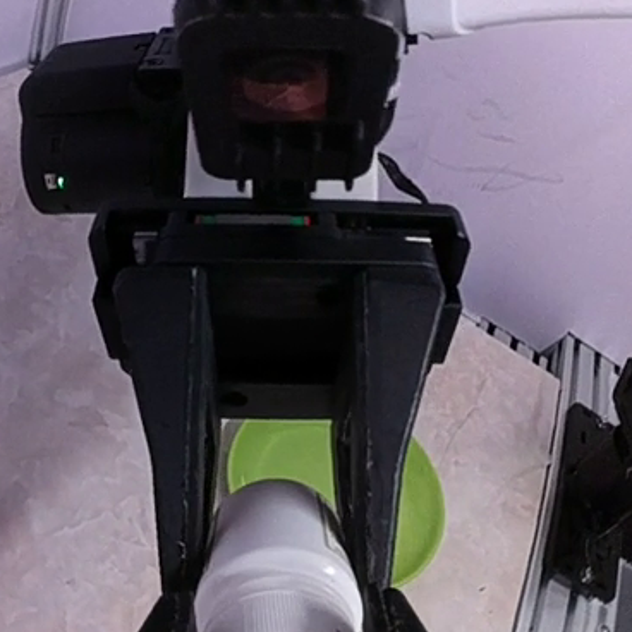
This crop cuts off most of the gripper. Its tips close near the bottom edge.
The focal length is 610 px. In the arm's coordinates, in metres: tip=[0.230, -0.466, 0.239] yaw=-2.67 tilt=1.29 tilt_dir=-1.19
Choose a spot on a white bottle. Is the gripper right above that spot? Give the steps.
White bottle: at (279, 608)
Spot straight below the gripper: (278, 616)
Gap right in the image ≈ -0.002 m
Gap up in the image ≈ -0.002 m
Image right, in the arm's axes = (cos(yaw), sin(yaw)) = (cos(-2.67), sin(-2.67)) = (-0.891, -0.454)
Image up, in the arm's axes = (-sin(yaw), cos(yaw)) = (0.454, -0.891)
Move = gap right × image right + gap up × image up = -0.002 × (-0.891, -0.454) + (-0.002) × (0.454, -0.891) = (0.001, 0.003) m
Target = tip + move = (0.230, -0.466) + (0.001, 0.003) = (0.231, -0.463) m
Length of the move = √(0.001² + 0.003²) = 0.003 m
Lined up (within 0.02 m)? 0.003 < 0.02, so yes
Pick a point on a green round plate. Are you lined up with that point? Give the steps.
Green round plate: at (267, 449)
Spot straight below the gripper: (278, 616)
Gap right in the image ≈ 0.063 m
Gap up in the image ≈ 0.192 m
Image right, in the arm's axes = (cos(yaw), sin(yaw)) = (cos(-2.67), sin(-2.67)) = (-0.891, -0.454)
Image up, in the arm's axes = (-sin(yaw), cos(yaw)) = (0.454, -0.891)
Move = gap right × image right + gap up × image up = 0.063 × (-0.891, -0.454) + 0.192 × (0.454, -0.891) = (0.031, -0.200) m
Target = tip + move = (0.230, -0.466) + (0.031, -0.200) = (0.261, -0.666) m
Length of the move = √(0.031² + (-0.200)²) = 0.202 m
Lined up (within 0.02 m)? 0.202 ≥ 0.02, so no
